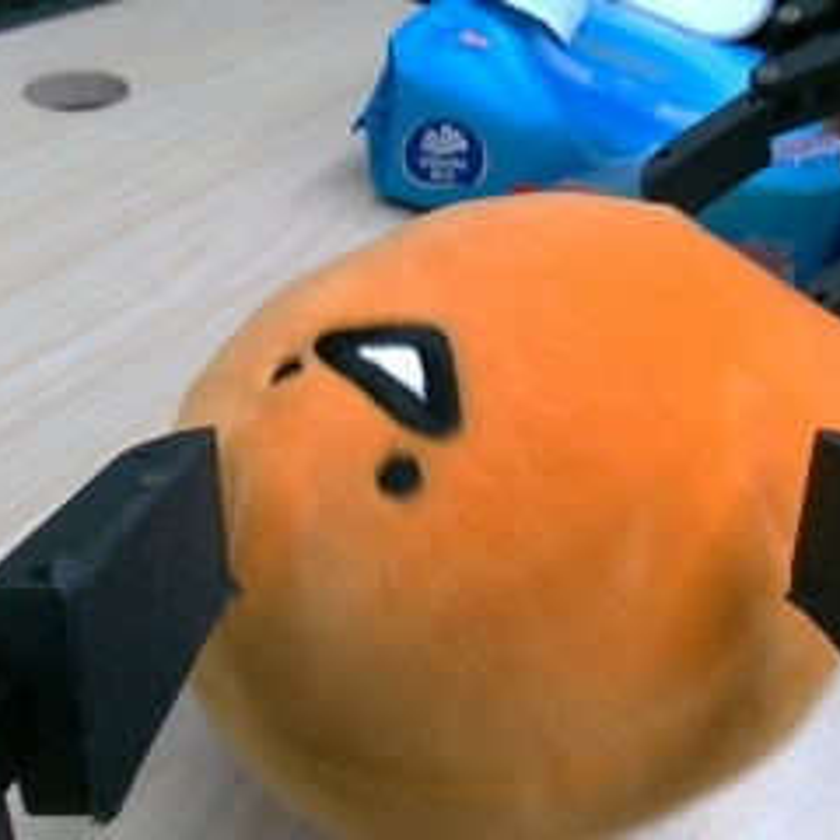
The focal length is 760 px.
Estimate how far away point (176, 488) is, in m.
0.084
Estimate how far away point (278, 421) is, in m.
0.117
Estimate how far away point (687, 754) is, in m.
0.125
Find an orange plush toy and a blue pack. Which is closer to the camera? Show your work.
Orange plush toy: at (519, 407), depth ≈ 12.0 cm
Blue pack: at (509, 110), depth ≈ 28.4 cm
Comparison: 12.0 < 28.4
Closer to the camera: orange plush toy
